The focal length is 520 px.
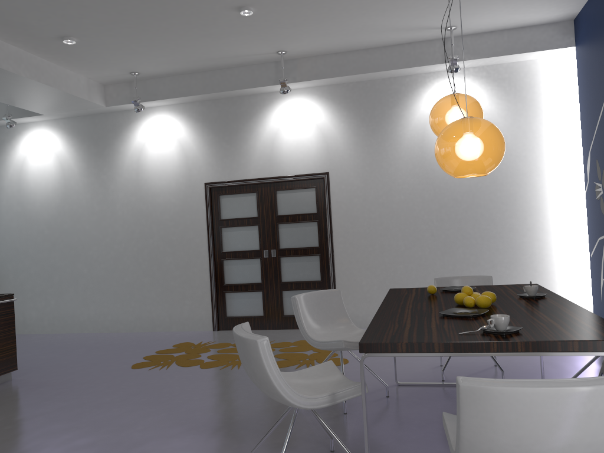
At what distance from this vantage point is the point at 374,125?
265 inches

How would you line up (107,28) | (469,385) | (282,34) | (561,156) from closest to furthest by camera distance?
(469,385) → (107,28) → (282,34) → (561,156)

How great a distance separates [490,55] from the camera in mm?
6124

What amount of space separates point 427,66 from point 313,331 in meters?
3.87

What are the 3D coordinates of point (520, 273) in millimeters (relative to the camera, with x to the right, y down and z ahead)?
(2646, 568, 6333)

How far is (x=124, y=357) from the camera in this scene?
592 centimetres

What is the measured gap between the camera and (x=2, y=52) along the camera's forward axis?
18.1 feet

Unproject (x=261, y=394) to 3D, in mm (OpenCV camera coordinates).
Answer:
(-331, 1357, 4228)

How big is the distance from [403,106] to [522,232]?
84.1 inches

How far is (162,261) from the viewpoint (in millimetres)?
7428

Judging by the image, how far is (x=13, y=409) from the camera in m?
4.23

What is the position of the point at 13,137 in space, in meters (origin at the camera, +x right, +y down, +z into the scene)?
(-4.41, -1.36, 8.00)

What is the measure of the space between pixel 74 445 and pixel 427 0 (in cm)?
488

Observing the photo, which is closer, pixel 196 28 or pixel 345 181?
pixel 196 28

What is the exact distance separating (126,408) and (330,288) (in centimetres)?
337

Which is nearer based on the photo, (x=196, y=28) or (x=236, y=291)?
(x=196, y=28)

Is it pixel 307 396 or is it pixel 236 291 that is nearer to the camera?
pixel 307 396

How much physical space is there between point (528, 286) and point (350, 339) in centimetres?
132

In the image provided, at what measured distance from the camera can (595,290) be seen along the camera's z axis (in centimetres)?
575

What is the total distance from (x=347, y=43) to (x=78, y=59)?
10.5ft

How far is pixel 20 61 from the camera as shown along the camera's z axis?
227 inches

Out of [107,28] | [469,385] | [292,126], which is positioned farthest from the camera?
[292,126]

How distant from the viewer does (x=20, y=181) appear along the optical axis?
797 cm
